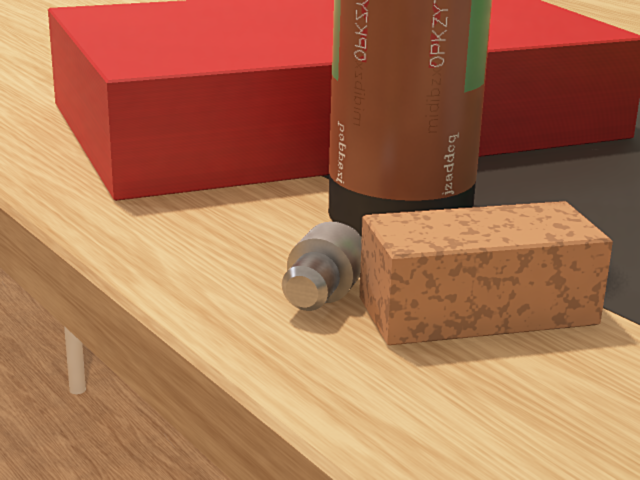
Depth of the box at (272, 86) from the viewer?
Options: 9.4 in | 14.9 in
14.9 in
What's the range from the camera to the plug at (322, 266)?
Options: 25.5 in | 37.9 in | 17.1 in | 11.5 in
11.5 in
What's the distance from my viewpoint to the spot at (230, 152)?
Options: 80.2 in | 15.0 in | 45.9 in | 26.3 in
15.0 in
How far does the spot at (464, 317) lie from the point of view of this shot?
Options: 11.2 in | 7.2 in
11.2 in
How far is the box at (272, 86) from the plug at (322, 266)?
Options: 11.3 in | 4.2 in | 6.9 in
4.2 in
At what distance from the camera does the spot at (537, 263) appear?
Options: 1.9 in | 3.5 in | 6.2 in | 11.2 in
11.2 in
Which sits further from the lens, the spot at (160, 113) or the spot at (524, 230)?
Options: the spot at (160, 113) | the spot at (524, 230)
the spot at (160, 113)
